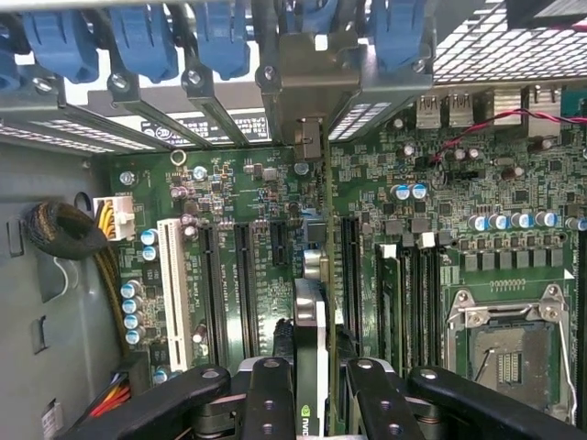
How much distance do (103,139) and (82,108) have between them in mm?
51

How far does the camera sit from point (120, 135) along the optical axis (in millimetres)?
149

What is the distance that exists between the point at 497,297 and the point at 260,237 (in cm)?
14.8

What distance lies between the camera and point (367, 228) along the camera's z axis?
0.211m

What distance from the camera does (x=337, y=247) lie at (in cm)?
21.0

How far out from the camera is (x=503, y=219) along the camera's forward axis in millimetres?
209

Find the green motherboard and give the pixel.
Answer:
(514, 182)

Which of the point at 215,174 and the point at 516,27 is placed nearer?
the point at 516,27

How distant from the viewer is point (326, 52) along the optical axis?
3.80 inches

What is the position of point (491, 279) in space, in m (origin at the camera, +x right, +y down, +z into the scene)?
(0.119, 0.033, 0.216)

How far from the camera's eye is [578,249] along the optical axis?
216 millimetres

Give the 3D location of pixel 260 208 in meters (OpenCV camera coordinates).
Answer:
(-0.018, -0.009, 0.210)

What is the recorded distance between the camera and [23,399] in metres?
0.142

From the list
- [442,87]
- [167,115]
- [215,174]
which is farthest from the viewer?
[215,174]

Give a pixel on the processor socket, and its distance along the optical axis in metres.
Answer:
(514, 353), 0.219 metres

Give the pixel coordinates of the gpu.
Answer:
(313,316)

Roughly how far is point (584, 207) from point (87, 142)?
0.273 m

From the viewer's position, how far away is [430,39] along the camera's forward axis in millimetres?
98

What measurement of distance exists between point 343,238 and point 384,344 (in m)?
0.069

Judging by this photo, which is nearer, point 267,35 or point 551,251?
point 267,35
